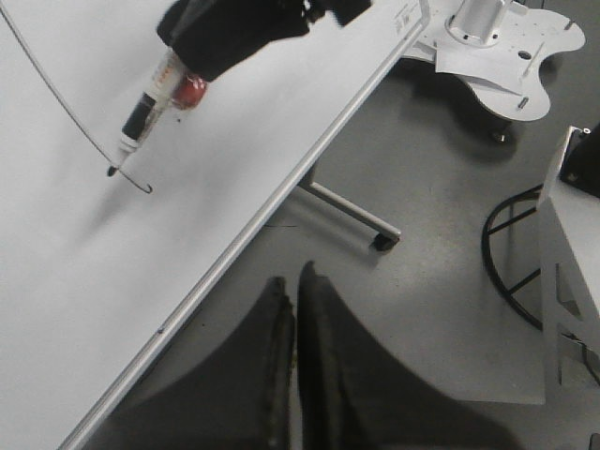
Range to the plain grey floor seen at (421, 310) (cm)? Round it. 128 cm
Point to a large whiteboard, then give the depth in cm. (112, 282), 36 cm
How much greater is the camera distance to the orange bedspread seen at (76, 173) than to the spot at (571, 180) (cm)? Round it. no orange bedspread in view
